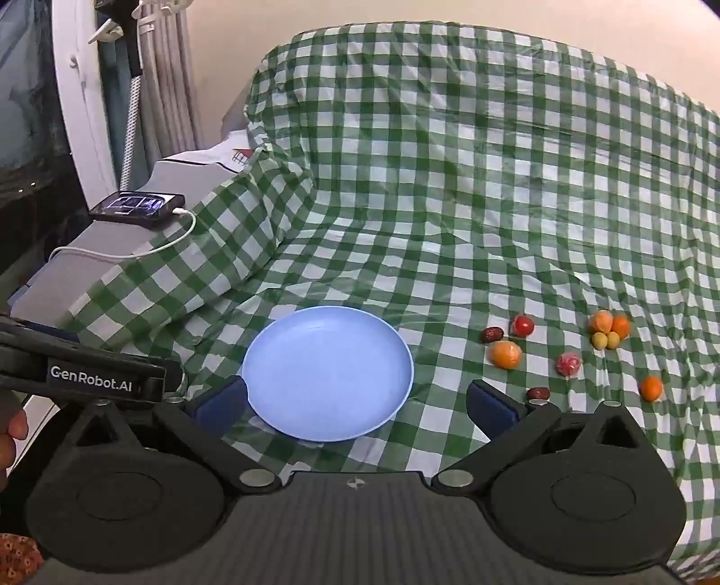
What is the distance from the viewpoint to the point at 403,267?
0.564 meters

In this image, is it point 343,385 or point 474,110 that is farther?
point 474,110

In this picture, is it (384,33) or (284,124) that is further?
(284,124)

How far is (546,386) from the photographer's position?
1.225 feet

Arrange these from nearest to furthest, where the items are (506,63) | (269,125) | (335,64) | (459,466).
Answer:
(459,466) → (506,63) → (335,64) → (269,125)

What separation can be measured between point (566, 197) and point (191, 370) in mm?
730

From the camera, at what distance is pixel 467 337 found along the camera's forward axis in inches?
17.45

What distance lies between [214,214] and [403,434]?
42.0 centimetres

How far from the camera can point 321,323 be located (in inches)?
17.80

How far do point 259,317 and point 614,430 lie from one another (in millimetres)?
455

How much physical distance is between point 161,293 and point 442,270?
432 mm

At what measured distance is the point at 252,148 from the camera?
0.602 m

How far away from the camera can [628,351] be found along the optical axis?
1.298ft

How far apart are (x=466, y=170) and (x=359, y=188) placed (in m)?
0.224

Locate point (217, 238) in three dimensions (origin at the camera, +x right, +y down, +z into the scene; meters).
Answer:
(-0.205, -0.090, 0.458)

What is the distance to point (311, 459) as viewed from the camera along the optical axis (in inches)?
12.38

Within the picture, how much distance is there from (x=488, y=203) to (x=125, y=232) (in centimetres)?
63.1

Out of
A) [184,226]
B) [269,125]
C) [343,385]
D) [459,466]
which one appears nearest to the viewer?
[459,466]

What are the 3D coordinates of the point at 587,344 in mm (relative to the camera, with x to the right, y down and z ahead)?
(344, 67, 417)

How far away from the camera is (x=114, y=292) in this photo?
321 mm

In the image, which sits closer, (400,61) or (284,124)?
(400,61)

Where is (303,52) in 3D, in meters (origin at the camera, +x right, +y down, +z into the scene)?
(-0.120, -0.555, 0.598)

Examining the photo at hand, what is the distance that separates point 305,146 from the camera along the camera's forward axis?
682 millimetres
